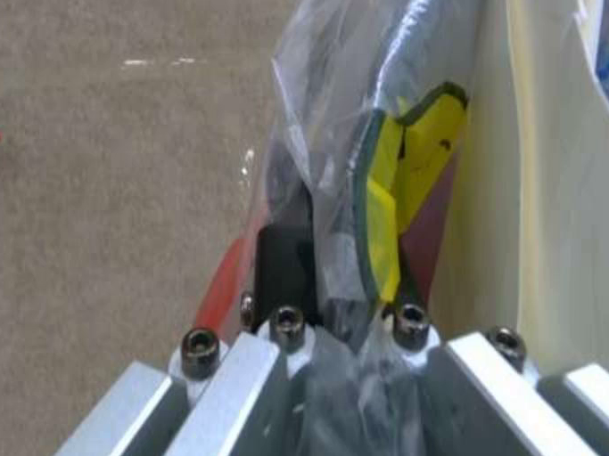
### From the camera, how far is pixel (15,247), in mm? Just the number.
452

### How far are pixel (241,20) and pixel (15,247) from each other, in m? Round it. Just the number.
0.46

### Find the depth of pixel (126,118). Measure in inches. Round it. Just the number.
22

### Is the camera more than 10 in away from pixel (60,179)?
yes

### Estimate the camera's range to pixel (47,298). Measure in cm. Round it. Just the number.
44

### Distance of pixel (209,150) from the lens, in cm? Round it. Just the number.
60

